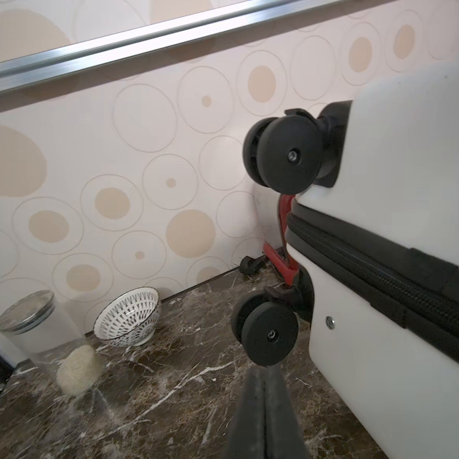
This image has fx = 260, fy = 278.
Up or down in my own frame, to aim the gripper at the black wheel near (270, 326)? down
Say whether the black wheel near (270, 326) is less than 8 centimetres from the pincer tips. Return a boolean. false
